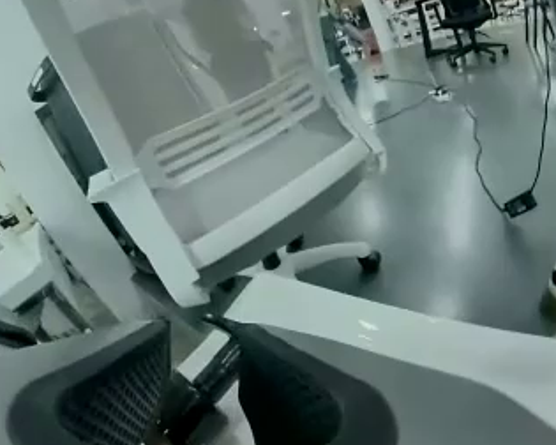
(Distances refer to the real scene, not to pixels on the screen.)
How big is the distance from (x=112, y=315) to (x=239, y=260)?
1279mm

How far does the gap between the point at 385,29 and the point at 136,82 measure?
5.125 m

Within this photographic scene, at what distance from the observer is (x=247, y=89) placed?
0.395m

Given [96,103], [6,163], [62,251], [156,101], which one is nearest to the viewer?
[96,103]

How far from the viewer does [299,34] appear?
42.0cm

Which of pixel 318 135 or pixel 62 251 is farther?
pixel 62 251

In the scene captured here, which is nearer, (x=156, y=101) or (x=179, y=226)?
(x=156, y=101)

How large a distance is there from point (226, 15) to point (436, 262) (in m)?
0.823

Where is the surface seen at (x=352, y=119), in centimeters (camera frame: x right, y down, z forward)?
(15.1, -19.8, 51.5)

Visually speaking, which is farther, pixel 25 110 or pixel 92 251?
pixel 92 251

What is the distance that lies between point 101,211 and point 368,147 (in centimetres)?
120.1

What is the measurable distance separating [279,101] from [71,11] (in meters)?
0.340

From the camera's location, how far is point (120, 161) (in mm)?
331

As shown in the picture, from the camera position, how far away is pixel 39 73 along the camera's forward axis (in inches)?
24.33

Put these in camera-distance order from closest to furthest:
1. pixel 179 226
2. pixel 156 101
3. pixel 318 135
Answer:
pixel 156 101
pixel 179 226
pixel 318 135

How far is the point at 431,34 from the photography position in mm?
2921

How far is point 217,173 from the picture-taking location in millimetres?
409

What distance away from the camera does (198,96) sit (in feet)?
1.158

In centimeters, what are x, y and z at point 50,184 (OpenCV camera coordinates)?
(-103.9, -16.2, 94.1)

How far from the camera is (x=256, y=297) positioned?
0.231 metres

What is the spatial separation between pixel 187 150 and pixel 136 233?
0.150 m

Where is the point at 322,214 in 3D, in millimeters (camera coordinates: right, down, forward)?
(77, -13, 482)

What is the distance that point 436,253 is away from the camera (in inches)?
32.01
